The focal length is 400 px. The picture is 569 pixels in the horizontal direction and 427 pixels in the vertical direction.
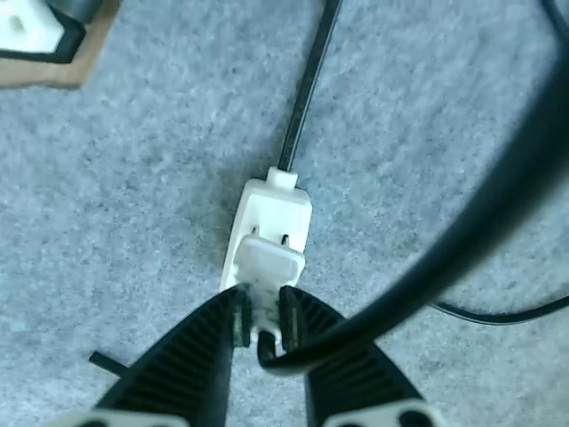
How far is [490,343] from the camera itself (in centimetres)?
20.8

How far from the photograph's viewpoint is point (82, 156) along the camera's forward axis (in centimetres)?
15.4

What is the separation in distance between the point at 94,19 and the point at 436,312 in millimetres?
188

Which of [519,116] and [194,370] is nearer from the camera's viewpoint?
[194,370]

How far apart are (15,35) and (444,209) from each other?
171 millimetres

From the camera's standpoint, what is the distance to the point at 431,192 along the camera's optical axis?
17.2 cm

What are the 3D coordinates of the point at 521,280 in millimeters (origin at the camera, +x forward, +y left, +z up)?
(193, -109, -32)

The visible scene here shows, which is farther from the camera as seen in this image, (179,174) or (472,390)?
(472,390)

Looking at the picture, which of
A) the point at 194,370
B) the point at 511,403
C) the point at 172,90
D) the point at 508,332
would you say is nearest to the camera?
the point at 194,370

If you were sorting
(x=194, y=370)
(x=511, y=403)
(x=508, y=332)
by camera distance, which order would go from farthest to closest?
(x=511, y=403) > (x=508, y=332) > (x=194, y=370)

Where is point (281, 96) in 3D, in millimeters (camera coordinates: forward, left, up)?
(151, 5, 44)

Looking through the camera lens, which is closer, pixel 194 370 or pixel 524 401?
pixel 194 370

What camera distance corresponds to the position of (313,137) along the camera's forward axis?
0.159 metres

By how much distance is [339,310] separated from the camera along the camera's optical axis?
7.58 inches

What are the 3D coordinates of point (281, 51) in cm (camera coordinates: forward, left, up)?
(14.5, 0.5, 5.8)

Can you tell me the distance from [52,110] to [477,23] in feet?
0.518

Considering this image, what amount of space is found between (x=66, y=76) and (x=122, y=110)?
2.1 cm

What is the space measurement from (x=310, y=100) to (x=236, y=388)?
0.485 feet

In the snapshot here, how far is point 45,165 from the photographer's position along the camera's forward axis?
0.155 meters

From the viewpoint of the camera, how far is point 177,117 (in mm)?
151

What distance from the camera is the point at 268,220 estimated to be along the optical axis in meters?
0.154

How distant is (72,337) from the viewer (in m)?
0.187
